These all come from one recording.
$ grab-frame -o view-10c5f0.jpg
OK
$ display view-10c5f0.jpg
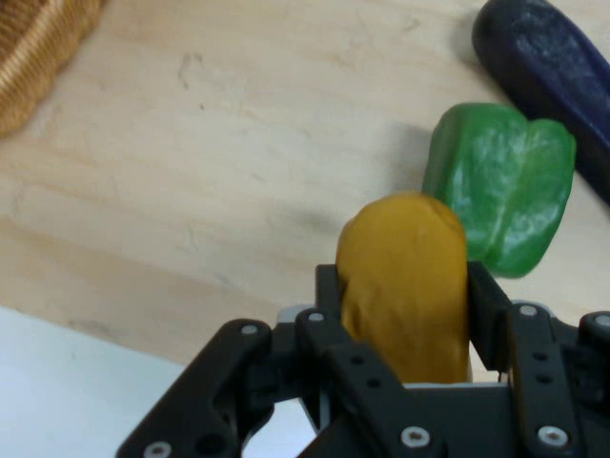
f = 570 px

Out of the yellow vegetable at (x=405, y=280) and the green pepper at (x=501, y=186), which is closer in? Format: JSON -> {"result": "yellow vegetable"}
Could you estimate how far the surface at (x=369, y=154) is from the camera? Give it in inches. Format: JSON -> {"result_in": 12.8}
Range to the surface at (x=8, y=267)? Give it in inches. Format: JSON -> {"result_in": 12.5}
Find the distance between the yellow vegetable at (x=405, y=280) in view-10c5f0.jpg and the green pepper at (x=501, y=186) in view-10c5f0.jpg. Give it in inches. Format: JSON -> {"result_in": 4.4}
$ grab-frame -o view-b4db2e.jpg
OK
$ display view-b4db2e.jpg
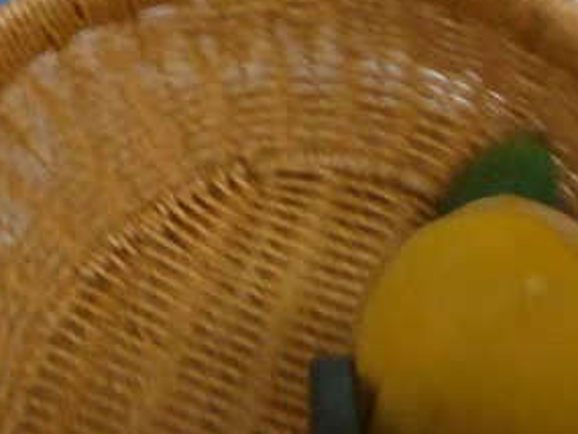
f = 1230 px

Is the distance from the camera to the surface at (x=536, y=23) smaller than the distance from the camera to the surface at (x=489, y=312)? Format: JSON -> {"result": false}
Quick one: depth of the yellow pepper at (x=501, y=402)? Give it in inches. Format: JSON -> {"result_in": 6.7}
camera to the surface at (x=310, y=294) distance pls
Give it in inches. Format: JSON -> {"result_in": 15.0}
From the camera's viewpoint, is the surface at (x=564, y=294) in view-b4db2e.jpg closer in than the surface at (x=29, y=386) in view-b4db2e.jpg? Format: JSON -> {"result": true}
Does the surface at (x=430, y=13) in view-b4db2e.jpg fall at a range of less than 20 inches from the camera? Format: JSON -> {"result": true}
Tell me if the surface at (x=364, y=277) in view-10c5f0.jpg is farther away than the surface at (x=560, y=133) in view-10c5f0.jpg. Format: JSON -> {"result": false}
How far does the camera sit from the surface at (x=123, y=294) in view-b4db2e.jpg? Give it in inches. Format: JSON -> {"result_in": 15.6}
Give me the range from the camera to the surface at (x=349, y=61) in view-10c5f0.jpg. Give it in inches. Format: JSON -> {"result_in": 13.2}
